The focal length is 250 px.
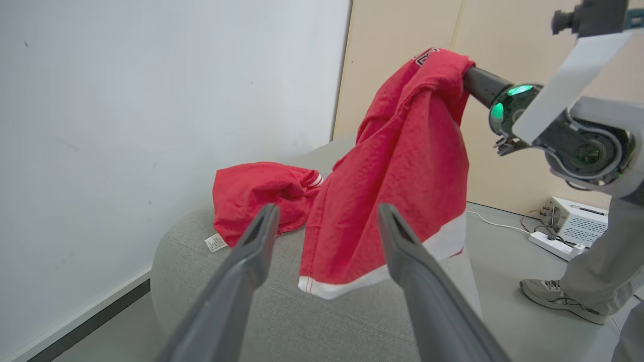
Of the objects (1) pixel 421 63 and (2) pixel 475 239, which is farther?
(2) pixel 475 239

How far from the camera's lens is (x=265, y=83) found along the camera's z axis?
2.925 feet

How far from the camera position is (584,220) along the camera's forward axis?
1084 mm

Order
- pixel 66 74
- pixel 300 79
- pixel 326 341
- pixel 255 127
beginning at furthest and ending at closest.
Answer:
pixel 300 79 → pixel 255 127 → pixel 66 74 → pixel 326 341

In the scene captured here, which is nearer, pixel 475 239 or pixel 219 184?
pixel 219 184

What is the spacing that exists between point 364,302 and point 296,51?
1020 mm

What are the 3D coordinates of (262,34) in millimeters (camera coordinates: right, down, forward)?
(-201, -527, 803)

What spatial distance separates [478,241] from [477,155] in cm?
51.7

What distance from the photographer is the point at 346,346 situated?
310 millimetres

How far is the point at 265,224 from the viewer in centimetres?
9.3

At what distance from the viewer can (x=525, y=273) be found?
951mm

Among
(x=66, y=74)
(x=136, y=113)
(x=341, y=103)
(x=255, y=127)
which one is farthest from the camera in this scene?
(x=341, y=103)

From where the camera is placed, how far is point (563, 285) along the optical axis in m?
0.750

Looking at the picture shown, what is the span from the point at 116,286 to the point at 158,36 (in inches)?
23.48

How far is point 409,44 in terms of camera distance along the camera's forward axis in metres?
1.237

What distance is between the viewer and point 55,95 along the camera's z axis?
38.9 centimetres

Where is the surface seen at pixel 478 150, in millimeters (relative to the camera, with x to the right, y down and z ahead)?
(871, -238, 1360)

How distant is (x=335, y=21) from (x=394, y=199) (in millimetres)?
1408

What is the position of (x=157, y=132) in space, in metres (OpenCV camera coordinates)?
(-0.399, -0.145, 0.580)

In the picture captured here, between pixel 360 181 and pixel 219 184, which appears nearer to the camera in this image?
pixel 360 181

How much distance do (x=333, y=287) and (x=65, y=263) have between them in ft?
1.892

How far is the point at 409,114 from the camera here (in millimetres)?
215

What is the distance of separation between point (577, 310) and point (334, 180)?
1043mm
